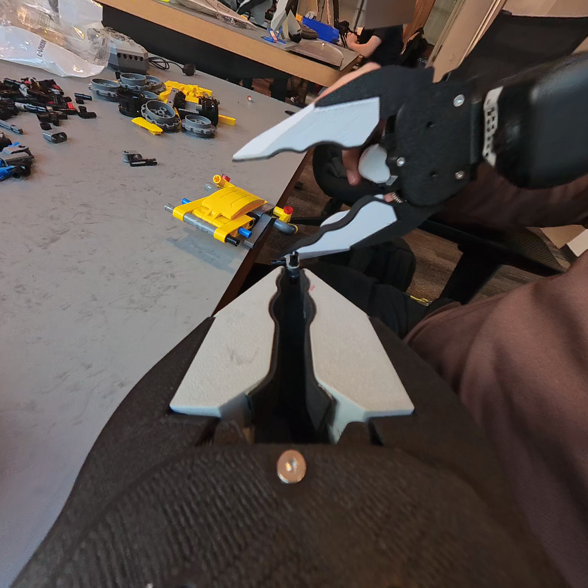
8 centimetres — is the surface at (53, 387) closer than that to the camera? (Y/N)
N.
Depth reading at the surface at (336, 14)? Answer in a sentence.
The surface at (336, 14) has a depth from the camera of 367.7 centimetres.
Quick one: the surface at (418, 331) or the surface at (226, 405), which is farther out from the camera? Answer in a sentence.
Given the surface at (226, 405) and the surface at (418, 331), the farther one from the lens is the surface at (418, 331).
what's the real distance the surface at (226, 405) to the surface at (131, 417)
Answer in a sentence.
A straight line from the surface at (226, 405) to the surface at (131, 417) would be 2.3 centimetres long.
